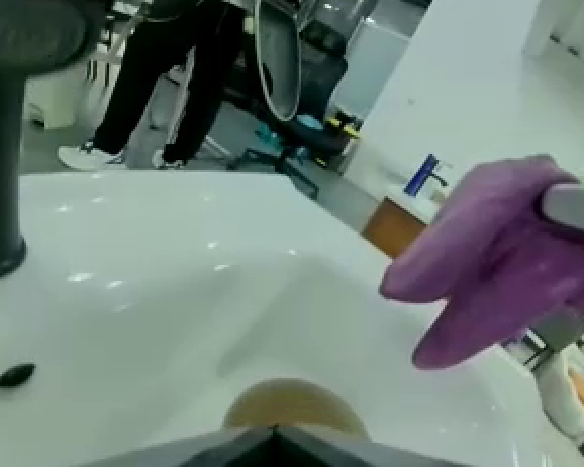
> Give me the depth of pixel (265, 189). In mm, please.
340 mm.
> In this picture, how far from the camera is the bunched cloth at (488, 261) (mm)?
181 mm.
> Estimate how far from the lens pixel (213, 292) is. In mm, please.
185 mm.
